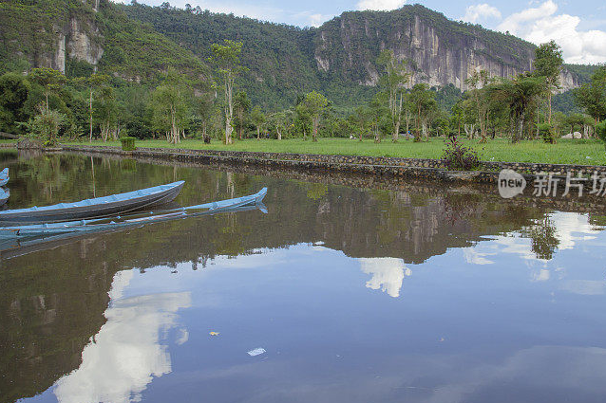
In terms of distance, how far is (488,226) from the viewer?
8884 mm

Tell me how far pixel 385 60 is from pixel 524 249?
3338 cm

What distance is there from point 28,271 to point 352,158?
51.4ft

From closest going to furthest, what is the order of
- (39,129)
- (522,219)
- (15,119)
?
1. (522,219)
2. (39,129)
3. (15,119)

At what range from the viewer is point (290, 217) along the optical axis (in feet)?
33.5

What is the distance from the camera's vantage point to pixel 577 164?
1400 cm

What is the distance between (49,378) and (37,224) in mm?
5731

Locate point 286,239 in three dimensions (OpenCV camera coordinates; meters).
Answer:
(-0.29, 0.68, 8.23)

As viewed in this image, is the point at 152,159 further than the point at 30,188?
Yes

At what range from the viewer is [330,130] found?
190 ft

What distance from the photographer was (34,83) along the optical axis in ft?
200

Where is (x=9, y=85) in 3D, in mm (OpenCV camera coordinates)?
(-38437, -15311, 61394)

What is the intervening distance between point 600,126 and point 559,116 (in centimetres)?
3314

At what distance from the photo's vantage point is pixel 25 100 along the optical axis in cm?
6162

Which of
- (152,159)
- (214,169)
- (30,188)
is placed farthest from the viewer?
(152,159)

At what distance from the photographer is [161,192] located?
10887 mm

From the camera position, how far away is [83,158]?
33614 millimetres

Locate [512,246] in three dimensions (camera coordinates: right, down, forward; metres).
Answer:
(3.43, 0.73, 7.28)

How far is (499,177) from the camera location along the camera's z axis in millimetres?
14876

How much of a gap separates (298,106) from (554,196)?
3843cm

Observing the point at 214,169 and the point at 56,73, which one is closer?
the point at 214,169

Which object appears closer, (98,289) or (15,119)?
(98,289)

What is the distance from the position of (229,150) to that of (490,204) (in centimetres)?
2269
